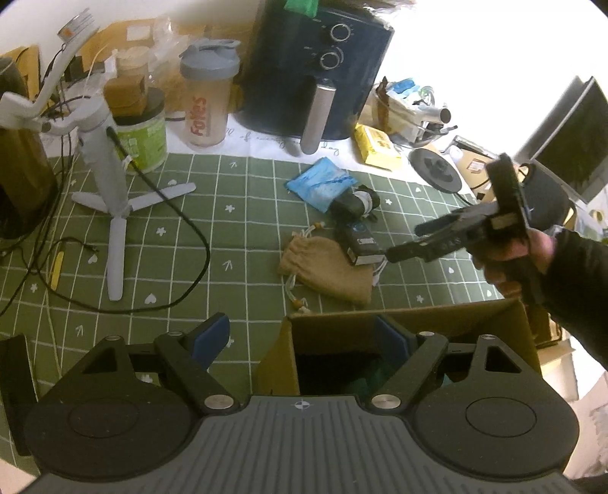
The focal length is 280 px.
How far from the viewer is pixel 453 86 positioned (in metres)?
0.749

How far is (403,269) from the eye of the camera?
43.4 cm

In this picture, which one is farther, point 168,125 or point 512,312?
point 168,125

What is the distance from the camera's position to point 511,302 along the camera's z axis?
239 mm

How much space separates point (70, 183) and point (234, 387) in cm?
42.3

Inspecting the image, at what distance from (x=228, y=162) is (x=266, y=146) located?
8.8 centimetres

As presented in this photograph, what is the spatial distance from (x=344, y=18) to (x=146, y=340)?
1.713ft

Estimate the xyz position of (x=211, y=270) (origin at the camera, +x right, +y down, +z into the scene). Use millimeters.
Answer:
(-115, 23, 349)

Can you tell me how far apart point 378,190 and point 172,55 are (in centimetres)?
52.0

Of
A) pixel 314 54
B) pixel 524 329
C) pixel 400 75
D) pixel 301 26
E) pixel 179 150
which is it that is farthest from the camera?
pixel 400 75

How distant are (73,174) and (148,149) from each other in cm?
16.5

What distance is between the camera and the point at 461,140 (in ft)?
3.078

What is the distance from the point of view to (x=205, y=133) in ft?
1.380

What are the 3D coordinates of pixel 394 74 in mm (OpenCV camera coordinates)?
(299, -570, 734)

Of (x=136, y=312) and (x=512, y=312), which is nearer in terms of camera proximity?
(x=512, y=312)

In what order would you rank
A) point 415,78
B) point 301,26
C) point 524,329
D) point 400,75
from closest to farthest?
point 524,329 < point 301,26 < point 415,78 < point 400,75

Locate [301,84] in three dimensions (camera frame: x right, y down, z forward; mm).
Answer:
(0, -287, 421)

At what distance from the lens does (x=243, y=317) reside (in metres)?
0.329

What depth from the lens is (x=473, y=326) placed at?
10.74 inches

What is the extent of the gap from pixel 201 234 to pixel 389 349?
0.317 m

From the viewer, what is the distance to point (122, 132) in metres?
0.317

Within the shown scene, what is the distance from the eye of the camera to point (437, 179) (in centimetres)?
59.4

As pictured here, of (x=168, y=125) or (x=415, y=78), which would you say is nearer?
(x=168, y=125)
